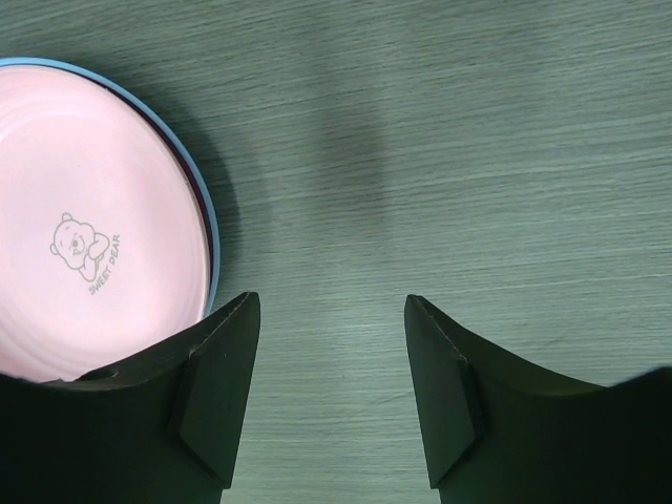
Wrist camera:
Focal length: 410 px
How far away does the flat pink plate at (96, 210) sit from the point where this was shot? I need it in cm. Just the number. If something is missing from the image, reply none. 24.1
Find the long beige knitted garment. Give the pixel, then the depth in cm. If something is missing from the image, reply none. none
